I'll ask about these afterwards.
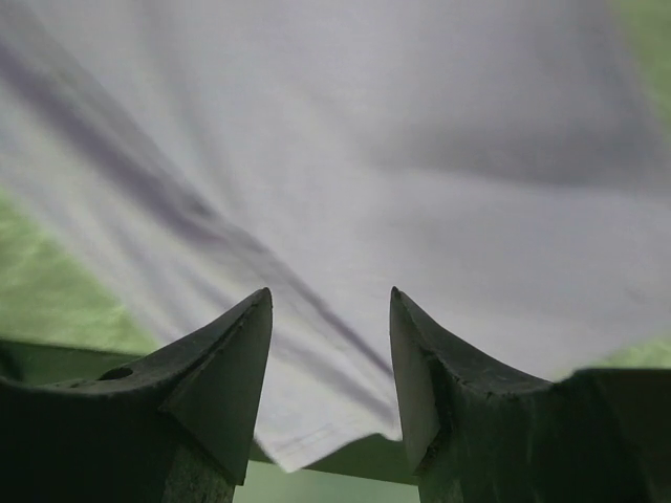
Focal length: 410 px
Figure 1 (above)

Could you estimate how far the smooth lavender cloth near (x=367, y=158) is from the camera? 8.1 in
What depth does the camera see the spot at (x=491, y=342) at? 10.1 in
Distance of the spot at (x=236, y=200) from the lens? 9.1 in
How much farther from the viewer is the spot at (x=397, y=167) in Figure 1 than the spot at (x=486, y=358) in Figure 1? 4.7 in
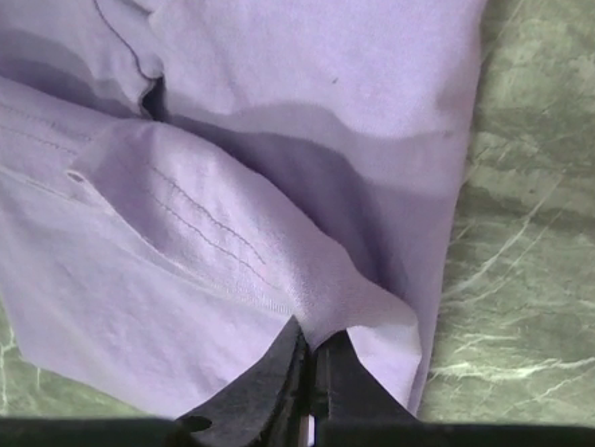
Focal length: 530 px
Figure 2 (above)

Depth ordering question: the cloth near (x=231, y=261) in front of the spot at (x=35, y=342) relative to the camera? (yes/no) Yes
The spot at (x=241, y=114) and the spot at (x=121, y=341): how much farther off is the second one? 2.8 in
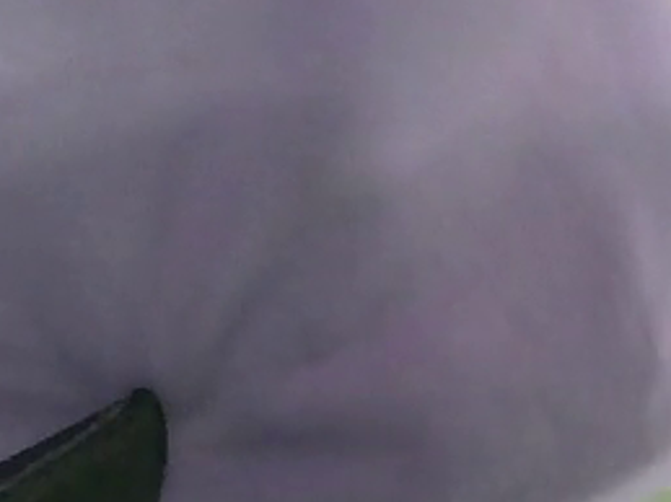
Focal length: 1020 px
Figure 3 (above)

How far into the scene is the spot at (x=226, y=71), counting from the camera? 5.8 in
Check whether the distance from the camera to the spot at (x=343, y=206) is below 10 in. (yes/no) Yes
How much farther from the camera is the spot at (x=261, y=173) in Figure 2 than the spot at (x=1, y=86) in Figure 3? 1.5 in
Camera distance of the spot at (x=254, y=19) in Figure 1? 7.1 in
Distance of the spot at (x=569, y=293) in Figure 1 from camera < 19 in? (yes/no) Yes
